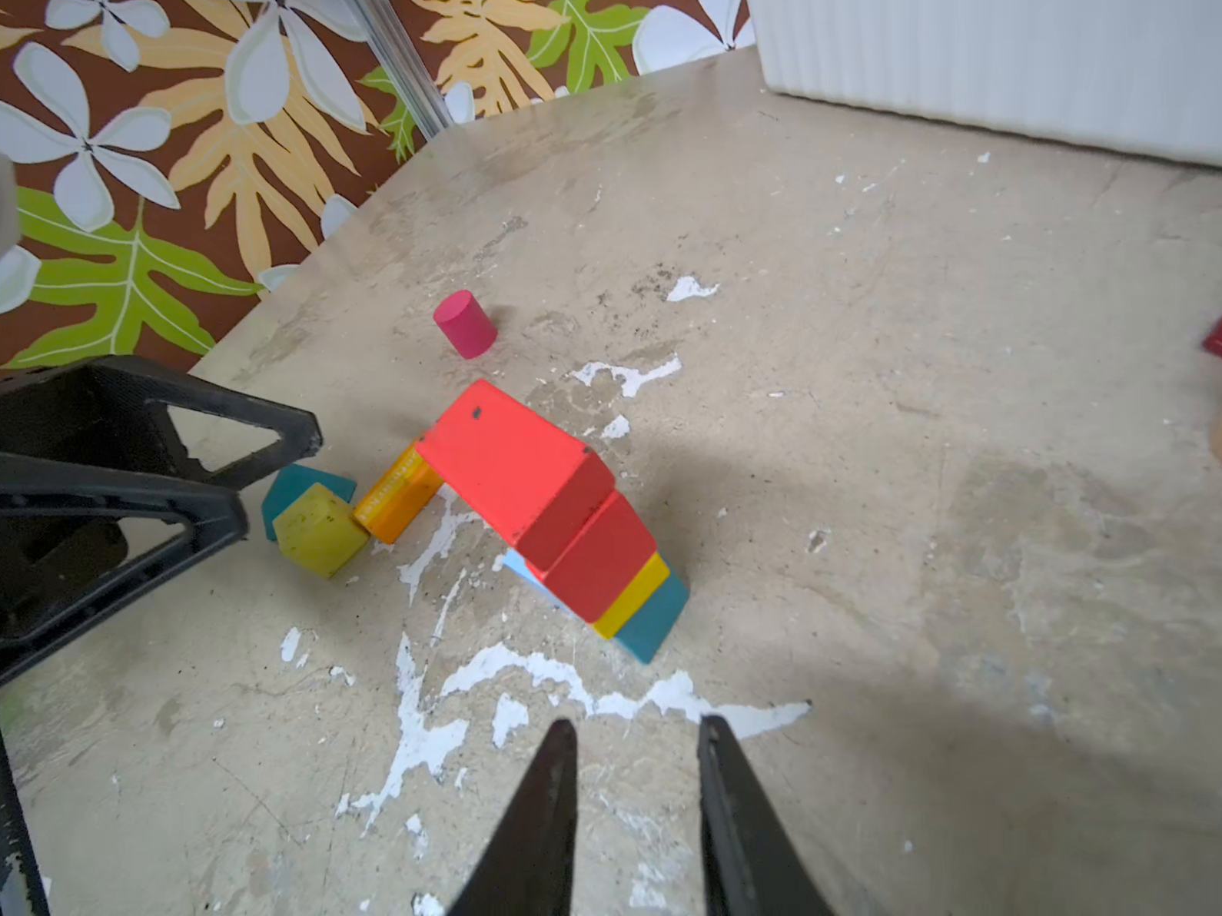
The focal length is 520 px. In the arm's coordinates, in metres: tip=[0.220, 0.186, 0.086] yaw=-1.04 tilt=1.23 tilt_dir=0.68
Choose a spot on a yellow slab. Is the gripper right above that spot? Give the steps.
Yellow slab: at (635, 595)
Going straight down, the gripper lands at: (731, 819)
Gap right in the image ~ -0.015 m
Gap up in the image ~ 0.052 m
Image right, in the arm's axes = (cos(yaw), sin(yaw)) = (cos(-1.04), sin(-1.04)) = (0.506, -0.862)
Image up, in the arm's axes = (-sin(yaw), cos(yaw)) = (0.862, 0.506)
Move = gap right * image right + gap up * image up = -0.015 * (0.506, -0.862) + 0.052 * (0.862, 0.506) = (0.037, 0.039) m
Goal = tip + move = (0.220, 0.186) + (0.037, 0.039) = (0.257, 0.225) m
Distance to move = sqrt(0.037**2 + 0.039**2) = 0.054 m
Lined up (within 0.02 m)? 0.054 >= 0.02, so no
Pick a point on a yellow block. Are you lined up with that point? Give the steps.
Yellow block: at (320, 530)
Going straight down, the gripper lands at: (731, 819)
Gap right in the image ~ -0.189 m
Gap up in the image ~ 0.123 m
Image right, in the arm's axes = (cos(yaw), sin(yaw)) = (cos(-1.04), sin(-1.04)) = (0.506, -0.862)
Image up, in the arm's axes = (-sin(yaw), cos(yaw)) = (0.862, 0.506)
Move = gap right * image right + gap up * image up = -0.189 * (0.506, -0.862) + 0.123 * (0.862, 0.506) = (0.010, 0.225) m
Goal = tip + move = (0.220, 0.186) + (0.010, 0.225) = (0.230, 0.411) m
Distance to move = sqrt(0.010**2 + 0.225**2) = 0.225 m
Lined up (within 0.02 m)? 0.225 >= 0.02, so no
